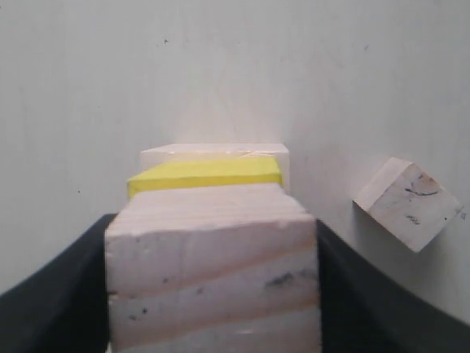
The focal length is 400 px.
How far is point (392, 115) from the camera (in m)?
0.274
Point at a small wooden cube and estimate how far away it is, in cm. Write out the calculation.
Location: (402, 197)
Edge pixels: (387, 229), (430, 177)
Size in the image = sqrt((430 - 387)**2 + (229 - 177)**2) = 67 px
Actual size ~ 3.9 cm
Depth = focal length * actual size / size in the image = 400 * 3.9 / 67 = 23.3 cm
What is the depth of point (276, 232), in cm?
9.0
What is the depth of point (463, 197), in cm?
27.0
